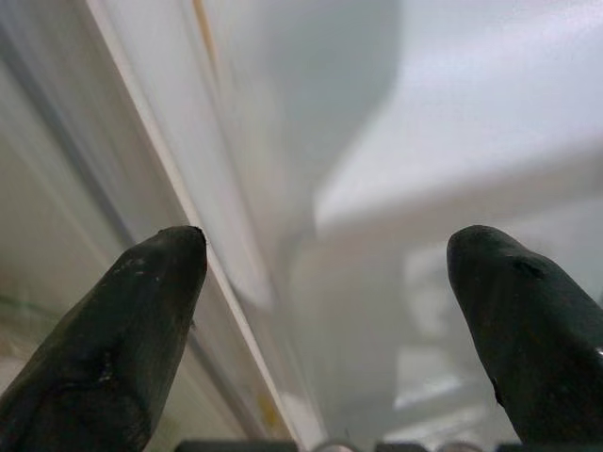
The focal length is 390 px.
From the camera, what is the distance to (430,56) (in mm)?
154

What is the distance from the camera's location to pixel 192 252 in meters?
0.092

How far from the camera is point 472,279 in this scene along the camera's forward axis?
3.54 inches

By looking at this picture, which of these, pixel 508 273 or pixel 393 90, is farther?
pixel 393 90

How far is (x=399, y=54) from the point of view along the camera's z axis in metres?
0.151

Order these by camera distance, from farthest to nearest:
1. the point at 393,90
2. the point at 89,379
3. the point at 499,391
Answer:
the point at 393,90, the point at 499,391, the point at 89,379

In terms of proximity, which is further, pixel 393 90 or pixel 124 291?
pixel 393 90

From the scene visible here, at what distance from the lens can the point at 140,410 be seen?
6.7 centimetres

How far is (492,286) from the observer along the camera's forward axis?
0.080 metres

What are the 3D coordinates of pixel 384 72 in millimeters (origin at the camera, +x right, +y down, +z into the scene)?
(32, -61, 152)

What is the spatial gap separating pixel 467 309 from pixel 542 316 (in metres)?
0.029

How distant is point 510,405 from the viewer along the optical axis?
0.248ft

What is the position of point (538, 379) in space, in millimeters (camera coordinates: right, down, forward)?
(41, 27, 66)

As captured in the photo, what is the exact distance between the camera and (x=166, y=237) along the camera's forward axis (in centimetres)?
8.8

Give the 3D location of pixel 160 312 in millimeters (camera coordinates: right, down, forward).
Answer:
(-27, 16, 71)

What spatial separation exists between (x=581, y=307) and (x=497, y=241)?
1.00 inches

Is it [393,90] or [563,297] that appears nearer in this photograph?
[563,297]

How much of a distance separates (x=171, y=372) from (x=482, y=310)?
2.72 inches

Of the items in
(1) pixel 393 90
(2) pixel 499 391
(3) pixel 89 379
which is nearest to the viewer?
(3) pixel 89 379

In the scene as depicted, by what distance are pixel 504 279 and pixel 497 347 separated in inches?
0.58

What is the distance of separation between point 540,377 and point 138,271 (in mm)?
74

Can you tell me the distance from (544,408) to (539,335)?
12mm

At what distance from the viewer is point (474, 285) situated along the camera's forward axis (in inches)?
3.52
